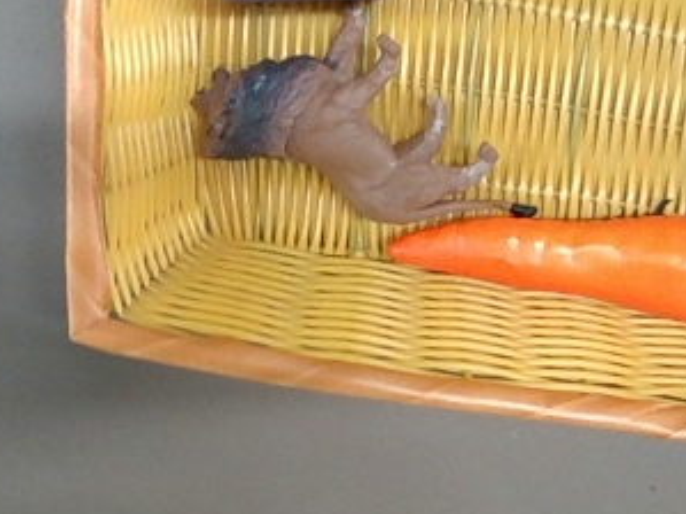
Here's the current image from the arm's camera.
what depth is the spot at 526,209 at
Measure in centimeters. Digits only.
35.5
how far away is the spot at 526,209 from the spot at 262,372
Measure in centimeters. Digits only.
12.5
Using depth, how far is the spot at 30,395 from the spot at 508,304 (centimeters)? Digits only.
20.9
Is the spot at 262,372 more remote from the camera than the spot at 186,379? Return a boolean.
False
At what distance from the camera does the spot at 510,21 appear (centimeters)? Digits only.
34.8
